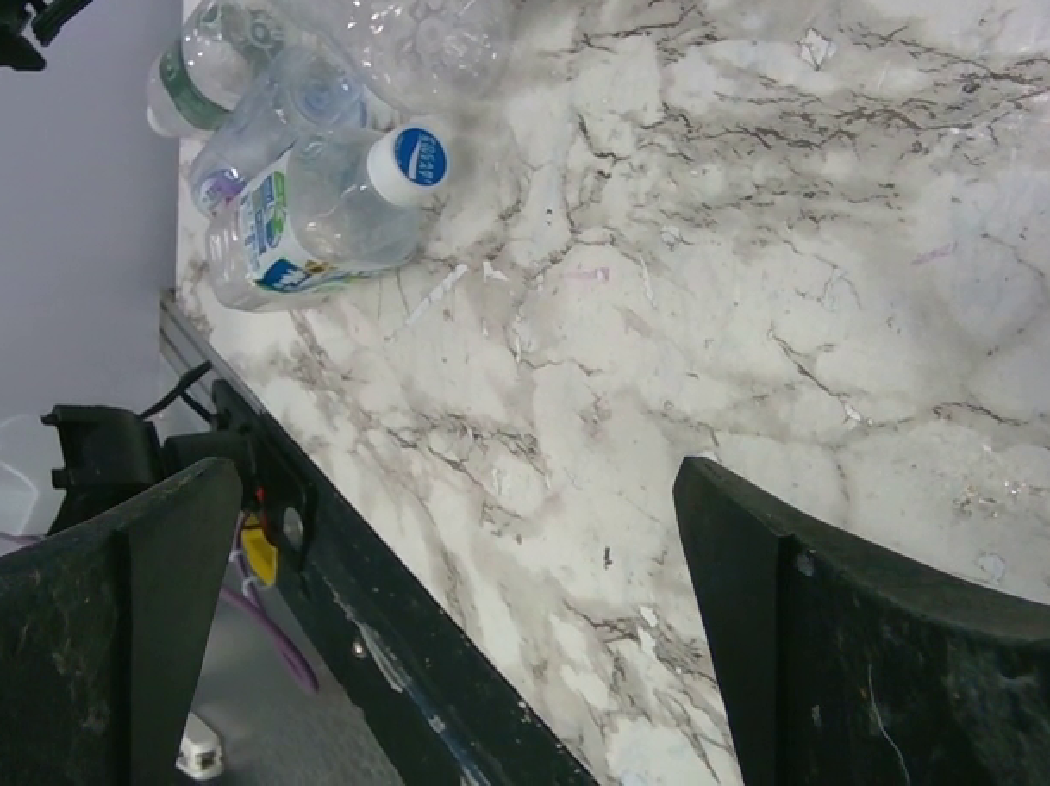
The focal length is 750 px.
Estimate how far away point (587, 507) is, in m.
0.292
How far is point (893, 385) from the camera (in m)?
0.194
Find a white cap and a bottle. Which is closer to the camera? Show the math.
White cap: at (407, 164), depth ≈ 30.1 cm
Bottle: at (235, 37), depth ≈ 41.9 cm
Depths: 30.1 < 41.9
Answer: white cap
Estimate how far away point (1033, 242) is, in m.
0.166
